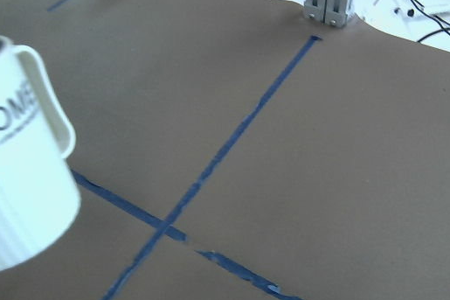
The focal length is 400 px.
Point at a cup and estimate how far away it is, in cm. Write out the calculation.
Pixel: (13, 185)
Endpoints: (29, 46), (29, 259)
Apparent size = 259 - 46 = 213 px
True size ≈ 11.8 cm
Depth = focal length × true size / apparent size = 400 × 11.8 / 213 = 22.2 cm
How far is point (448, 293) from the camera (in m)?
0.342
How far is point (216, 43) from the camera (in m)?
0.572
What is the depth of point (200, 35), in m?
0.583
